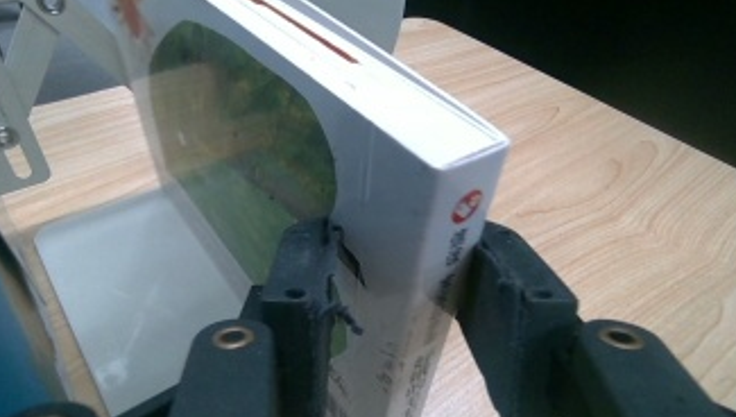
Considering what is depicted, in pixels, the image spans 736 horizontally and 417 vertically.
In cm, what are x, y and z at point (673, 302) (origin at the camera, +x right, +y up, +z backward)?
(14.7, -4.5, -24.0)

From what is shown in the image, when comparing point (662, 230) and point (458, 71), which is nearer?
point (662, 230)

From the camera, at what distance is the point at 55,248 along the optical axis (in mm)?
213

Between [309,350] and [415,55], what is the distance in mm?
368

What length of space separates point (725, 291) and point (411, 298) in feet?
0.783

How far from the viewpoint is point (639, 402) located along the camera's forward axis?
0.057 meters

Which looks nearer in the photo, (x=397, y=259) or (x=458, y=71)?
(x=397, y=259)

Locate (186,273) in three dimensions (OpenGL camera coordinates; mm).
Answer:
(-80, -28, -210)

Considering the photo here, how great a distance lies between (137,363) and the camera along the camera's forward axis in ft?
0.578

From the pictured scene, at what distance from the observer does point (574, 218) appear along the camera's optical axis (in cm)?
27.8

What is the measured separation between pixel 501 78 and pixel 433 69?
54mm

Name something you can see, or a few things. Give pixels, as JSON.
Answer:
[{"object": "white book", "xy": [363, 173]}]

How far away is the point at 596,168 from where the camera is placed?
0.316m

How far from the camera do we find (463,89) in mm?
375

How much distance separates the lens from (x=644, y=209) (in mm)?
291

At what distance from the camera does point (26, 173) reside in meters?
0.237

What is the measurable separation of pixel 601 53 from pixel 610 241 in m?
0.741

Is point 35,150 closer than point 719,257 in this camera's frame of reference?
Yes
